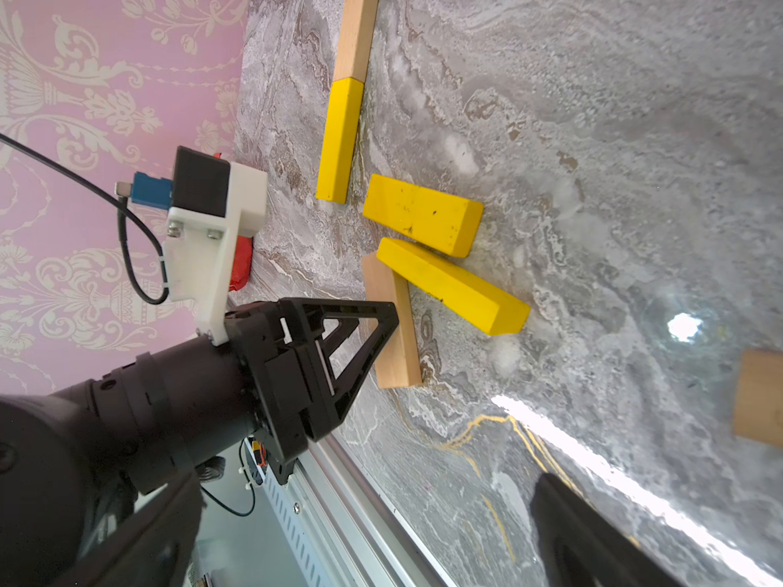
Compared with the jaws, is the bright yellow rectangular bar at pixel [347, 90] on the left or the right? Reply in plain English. To reach the bright yellow rectangular bar at pixel [347, 90], the hand has to go left.
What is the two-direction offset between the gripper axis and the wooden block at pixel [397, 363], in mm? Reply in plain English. Aligning the claw with the wooden block at pixel [397, 363] in the tool frame takes 23 mm right and 49 mm down.
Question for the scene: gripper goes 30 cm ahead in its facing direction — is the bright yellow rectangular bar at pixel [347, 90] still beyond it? No
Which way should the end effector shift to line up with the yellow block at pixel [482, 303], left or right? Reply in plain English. To bring the tool in line with the yellow block at pixel [482, 303], nudge it right.
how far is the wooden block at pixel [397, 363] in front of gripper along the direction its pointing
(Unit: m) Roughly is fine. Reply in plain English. The fingertips would come level with the wooden block at pixel [397, 363] after a forward move of 0.12 m.
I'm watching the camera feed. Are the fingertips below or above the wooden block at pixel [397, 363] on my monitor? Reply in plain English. The fingertips appear below the wooden block at pixel [397, 363] in the photo.
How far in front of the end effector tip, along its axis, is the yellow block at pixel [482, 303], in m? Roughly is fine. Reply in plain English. The forward distance from the fingertips along the tool axis to the yellow block at pixel [482, 303] is 0.08 m.
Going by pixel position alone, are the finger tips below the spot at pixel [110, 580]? No.
